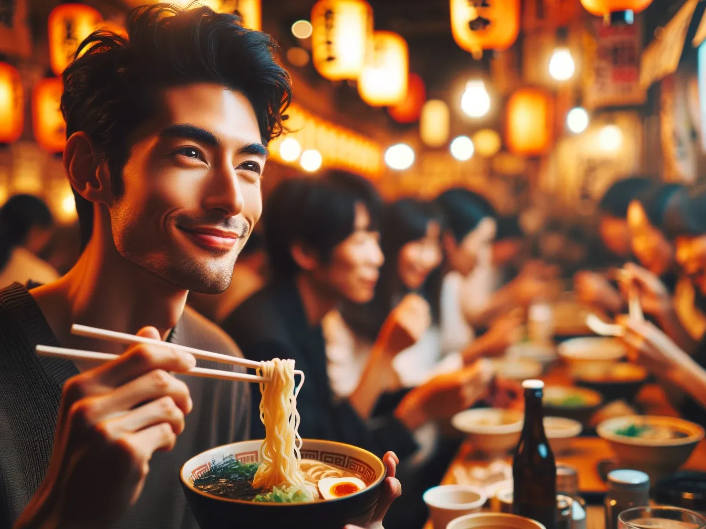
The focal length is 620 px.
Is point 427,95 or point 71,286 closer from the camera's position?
point 71,286

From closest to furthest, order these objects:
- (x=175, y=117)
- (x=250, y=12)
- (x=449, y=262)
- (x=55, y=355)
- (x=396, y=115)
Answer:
(x=55, y=355) < (x=175, y=117) < (x=250, y=12) < (x=449, y=262) < (x=396, y=115)

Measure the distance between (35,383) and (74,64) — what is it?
2.88 feet

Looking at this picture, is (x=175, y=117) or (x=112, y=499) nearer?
(x=112, y=499)

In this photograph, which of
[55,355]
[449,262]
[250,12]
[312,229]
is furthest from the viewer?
[449,262]

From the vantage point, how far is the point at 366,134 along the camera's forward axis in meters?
15.7

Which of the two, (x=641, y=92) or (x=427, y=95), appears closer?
(x=641, y=92)

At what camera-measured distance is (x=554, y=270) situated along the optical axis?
32.2ft

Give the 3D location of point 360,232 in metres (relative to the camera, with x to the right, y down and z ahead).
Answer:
(0.04, -0.19, 3.68)

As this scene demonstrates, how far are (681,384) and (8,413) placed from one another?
345cm

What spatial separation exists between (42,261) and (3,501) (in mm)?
5424

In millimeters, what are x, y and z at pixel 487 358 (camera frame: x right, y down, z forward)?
(1136, 801, 5355)

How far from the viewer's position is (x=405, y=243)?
485 centimetres

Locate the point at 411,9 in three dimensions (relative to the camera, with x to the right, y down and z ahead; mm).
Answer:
(1172, -5187, 12734)

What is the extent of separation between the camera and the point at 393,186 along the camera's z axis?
1648cm

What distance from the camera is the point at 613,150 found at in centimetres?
923

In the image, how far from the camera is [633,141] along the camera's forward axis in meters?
9.09

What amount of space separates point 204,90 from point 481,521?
1568 mm

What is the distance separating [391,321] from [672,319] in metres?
2.39

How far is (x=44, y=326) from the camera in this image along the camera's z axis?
1616mm

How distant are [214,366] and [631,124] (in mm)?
8514

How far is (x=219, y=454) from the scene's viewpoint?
1602 millimetres

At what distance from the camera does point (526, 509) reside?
236cm
